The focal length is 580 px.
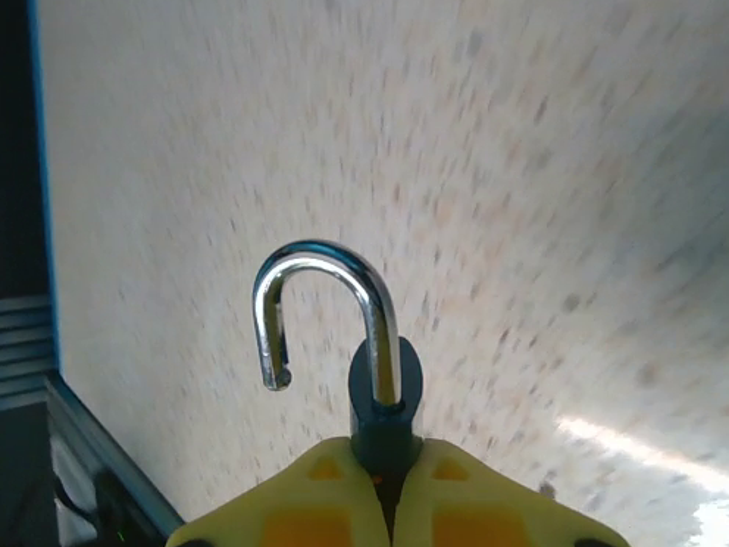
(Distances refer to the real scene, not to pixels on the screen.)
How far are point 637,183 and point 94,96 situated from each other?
407 millimetres

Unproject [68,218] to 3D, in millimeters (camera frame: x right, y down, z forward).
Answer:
(-261, -49, 514)

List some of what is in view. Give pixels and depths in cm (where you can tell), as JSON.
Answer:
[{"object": "bright metal shackle", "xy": [325, 265]}, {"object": "padlock", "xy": [385, 391], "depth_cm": 8.1}]

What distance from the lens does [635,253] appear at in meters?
0.126

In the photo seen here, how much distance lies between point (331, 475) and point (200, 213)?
241 millimetres

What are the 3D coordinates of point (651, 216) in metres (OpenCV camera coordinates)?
(0.063, -0.012, 0.123)

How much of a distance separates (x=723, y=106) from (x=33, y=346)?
0.698m

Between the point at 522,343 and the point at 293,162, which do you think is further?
the point at 293,162

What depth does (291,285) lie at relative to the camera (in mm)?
239

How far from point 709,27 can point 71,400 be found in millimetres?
621

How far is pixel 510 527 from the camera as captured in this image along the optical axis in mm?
68

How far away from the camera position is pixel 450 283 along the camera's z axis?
171 mm

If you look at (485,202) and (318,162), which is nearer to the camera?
(485,202)

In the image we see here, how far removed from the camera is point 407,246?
0.183 metres

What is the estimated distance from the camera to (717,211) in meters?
0.112

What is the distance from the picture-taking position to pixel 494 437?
0.537ft

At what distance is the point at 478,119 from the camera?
0.156 meters

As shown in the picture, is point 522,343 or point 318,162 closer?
point 522,343
